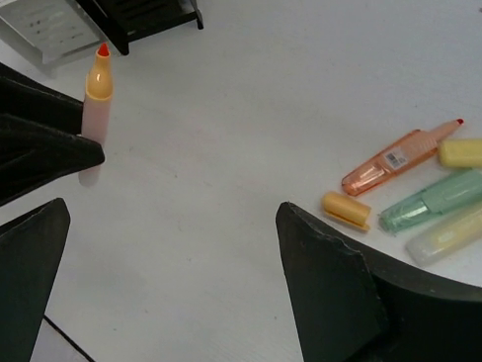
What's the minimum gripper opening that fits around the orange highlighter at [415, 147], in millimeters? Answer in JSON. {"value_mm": 26}
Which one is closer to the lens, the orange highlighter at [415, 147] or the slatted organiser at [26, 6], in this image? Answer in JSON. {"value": "orange highlighter"}
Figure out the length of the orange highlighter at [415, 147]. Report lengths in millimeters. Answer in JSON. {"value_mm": 117}
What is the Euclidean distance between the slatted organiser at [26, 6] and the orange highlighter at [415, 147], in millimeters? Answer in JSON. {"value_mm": 406}
